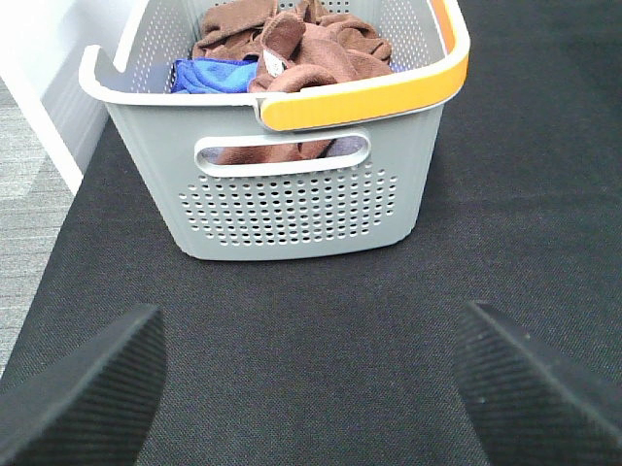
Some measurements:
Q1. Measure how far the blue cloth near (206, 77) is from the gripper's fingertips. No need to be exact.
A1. roughly 0.43 meters

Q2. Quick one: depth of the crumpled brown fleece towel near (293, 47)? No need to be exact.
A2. roughly 0.48 meters

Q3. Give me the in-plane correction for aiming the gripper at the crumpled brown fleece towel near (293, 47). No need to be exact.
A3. 0.01 meters left, 0.06 meters up

